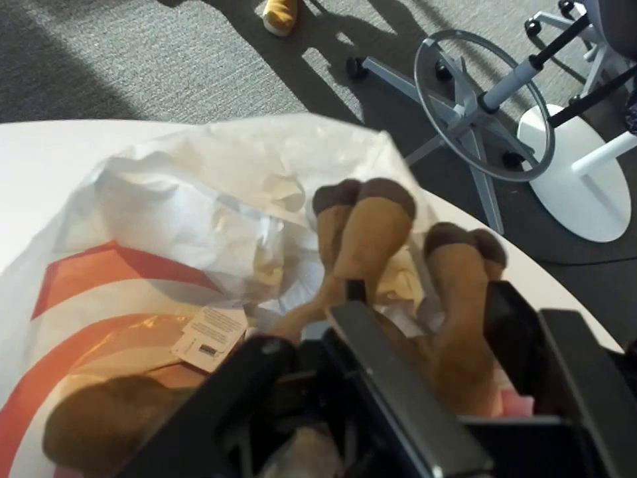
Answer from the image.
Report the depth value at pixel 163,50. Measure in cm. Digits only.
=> 128.7
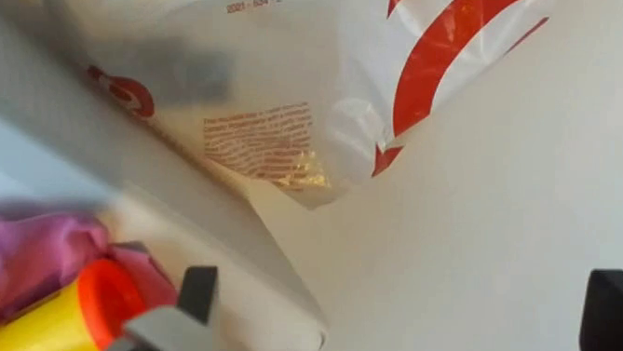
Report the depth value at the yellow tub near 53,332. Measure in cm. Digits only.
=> 27.0
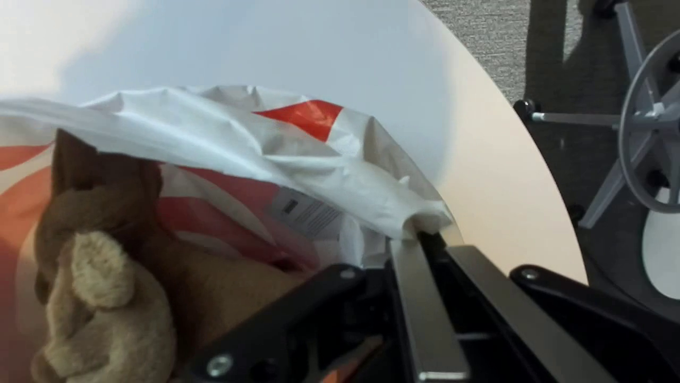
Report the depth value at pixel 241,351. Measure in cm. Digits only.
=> 8.3
